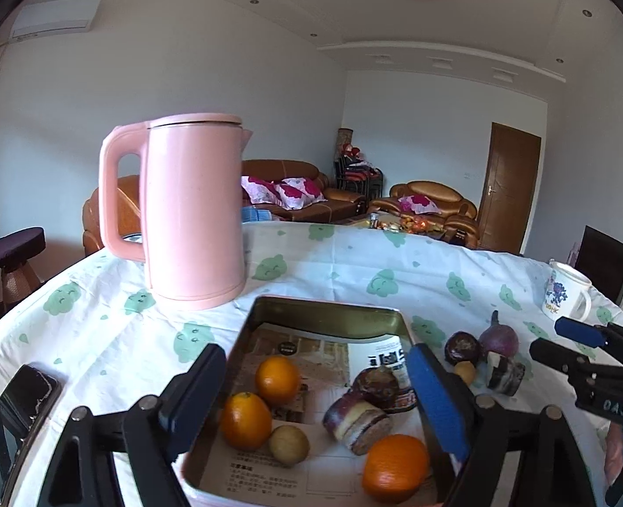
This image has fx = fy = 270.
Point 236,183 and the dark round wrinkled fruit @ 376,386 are 265 mm apart.
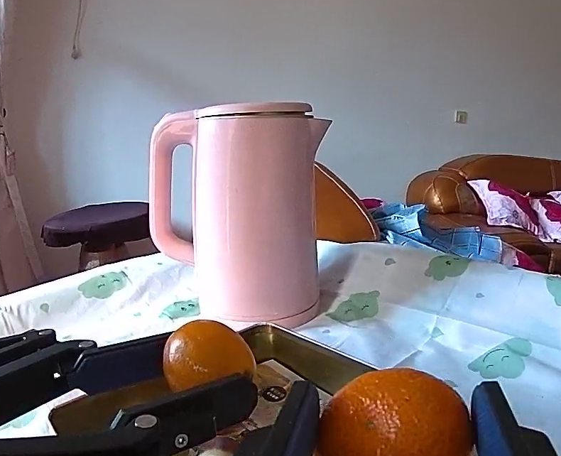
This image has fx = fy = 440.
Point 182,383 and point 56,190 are 2544 mm apart.
